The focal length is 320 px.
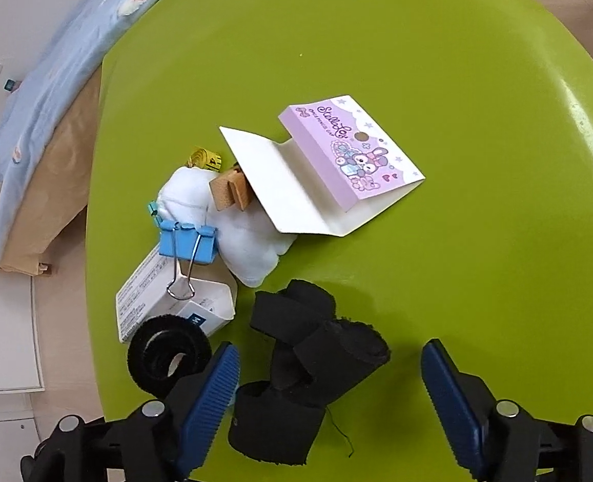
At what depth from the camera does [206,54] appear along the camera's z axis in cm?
23.0

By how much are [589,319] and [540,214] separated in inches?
1.95

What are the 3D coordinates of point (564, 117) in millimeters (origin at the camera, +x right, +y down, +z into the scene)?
(123, -63, 100)

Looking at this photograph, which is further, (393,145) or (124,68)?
(124,68)

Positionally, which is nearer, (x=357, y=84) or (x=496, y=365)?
(x=496, y=365)

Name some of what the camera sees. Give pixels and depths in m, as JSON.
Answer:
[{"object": "small white box", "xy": [139, 293], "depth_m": 0.147}, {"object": "green worktop", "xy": [482, 191], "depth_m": 0.115}, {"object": "blue binder clip", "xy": [187, 242], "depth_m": 0.129}]

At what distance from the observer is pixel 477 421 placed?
6.1 cm

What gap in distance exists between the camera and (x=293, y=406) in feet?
0.354

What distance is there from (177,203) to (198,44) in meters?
0.202

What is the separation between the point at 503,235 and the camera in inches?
4.26

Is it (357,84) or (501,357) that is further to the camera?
(357,84)

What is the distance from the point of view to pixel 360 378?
0.329 feet

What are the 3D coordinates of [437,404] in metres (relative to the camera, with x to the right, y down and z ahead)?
(0.046, 0.054, 0.086)

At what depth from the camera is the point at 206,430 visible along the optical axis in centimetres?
7.9

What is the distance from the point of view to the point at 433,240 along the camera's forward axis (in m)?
0.122

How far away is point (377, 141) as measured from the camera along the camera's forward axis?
0.442 ft

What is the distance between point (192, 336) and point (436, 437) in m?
0.112

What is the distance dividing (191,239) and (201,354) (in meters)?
0.048
